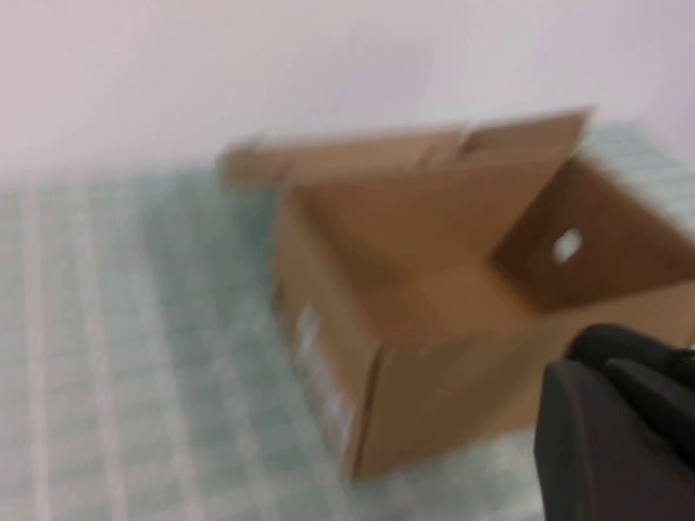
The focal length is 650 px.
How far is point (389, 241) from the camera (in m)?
0.641
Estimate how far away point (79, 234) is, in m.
0.671
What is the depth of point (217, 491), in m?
0.458
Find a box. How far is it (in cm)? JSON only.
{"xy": [434, 368], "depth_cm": 42.9}
